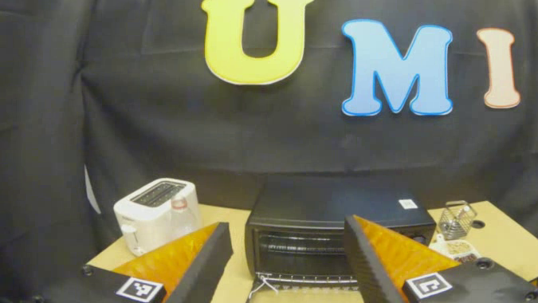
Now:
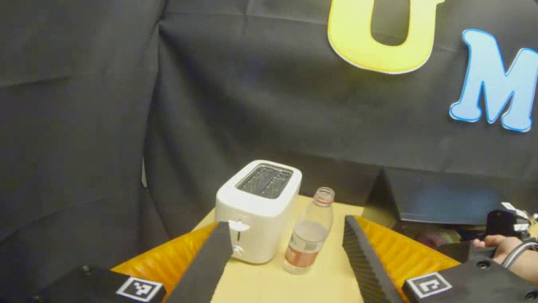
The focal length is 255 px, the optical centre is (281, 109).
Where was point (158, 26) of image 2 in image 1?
[79, 74]
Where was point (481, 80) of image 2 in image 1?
[374, 71]
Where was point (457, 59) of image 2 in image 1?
[342, 54]
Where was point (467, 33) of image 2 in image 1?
[347, 26]
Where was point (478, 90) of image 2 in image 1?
[372, 81]
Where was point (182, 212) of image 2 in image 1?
hidden
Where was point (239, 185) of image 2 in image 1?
[136, 199]
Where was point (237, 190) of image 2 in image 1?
[134, 203]
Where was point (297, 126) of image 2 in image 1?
[197, 144]
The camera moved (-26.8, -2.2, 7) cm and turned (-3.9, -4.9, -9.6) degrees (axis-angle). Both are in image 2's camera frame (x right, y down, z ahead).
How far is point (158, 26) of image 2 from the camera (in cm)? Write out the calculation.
Same point in image 1: (79, 74)
Lens distortion: too large to triangulate
Depth: about 72.2 cm
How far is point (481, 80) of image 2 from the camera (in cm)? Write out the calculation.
Same point in image 1: (374, 71)
Lens distortion: too large to triangulate
Depth: about 61.3 cm
